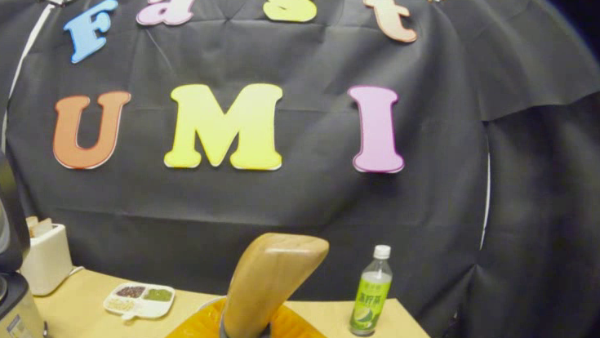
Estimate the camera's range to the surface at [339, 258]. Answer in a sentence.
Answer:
The distance from the camera to the surface at [339, 258] is 745 mm.
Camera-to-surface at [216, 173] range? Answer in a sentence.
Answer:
The distance between the lens and the surface at [216, 173] is 720 mm.
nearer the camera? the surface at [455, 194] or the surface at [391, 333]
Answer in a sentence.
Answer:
Comparing the surface at [455, 194] with the surface at [391, 333], the nearer to the camera is the surface at [391, 333].
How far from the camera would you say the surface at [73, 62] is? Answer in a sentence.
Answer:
Seen from the camera, the surface at [73, 62] lies at a depth of 632 mm.
